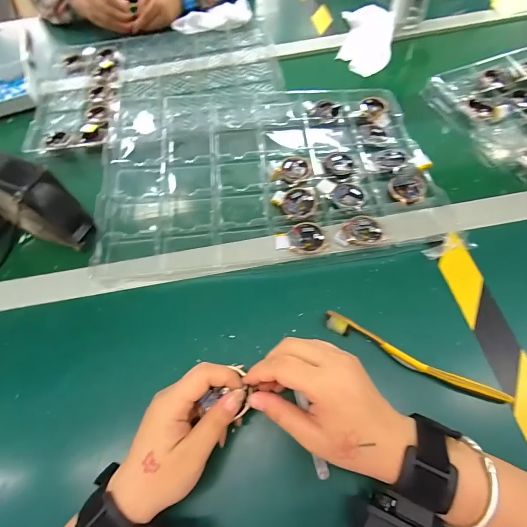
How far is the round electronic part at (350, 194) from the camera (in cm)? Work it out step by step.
Edges: (330, 196), (365, 196)
True size parallel to the image plane ~ 4.7 cm
Size in pixels = 365 - 330 = 35 px
Focal length ~ 310 px
Depth = focal length * true size / size in pixels = 310 * 4.7 / 35 = 41.6 cm
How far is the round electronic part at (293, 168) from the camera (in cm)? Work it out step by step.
Edges: (273, 171), (311, 171)
True size parallel to the image plane ~ 5.4 cm
Size in pixels = 311 - 273 = 38 px
Depth = focal length * true size / size in pixels = 310 * 5.4 / 38 = 44.1 cm
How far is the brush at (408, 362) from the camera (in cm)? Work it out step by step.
Edges: (325, 314), (512, 404)
True size parallel to the image plane ~ 20.8 cm
Size in pixels = sqrt((512 - 325)**2 + (404 - 314)**2) = 208 px
Depth = focal length * true size / size in pixels = 310 * 20.8 / 208 = 31.0 cm
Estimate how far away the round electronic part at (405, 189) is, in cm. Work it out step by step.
Edges: (388, 189), (427, 189)
True size parallel to the image plane ~ 5.2 cm
Size in pixels = 427 - 388 = 39 px
Depth = focal length * true size / size in pixels = 310 * 5.2 / 39 = 41.3 cm
